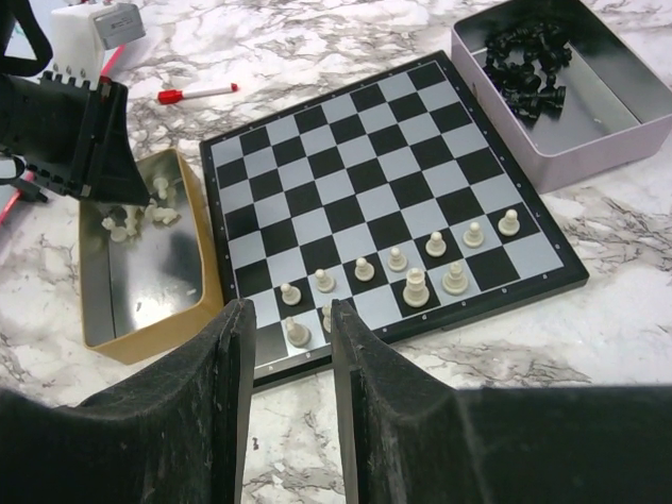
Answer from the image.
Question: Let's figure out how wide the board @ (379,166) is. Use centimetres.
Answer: I'd estimate 27.9 cm.

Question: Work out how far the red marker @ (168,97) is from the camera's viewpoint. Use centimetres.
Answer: 57.5 cm, roughly.

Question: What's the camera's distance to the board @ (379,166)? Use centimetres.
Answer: Roughly 43.2 cm.

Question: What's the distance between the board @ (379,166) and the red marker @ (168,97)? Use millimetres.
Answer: 302 mm

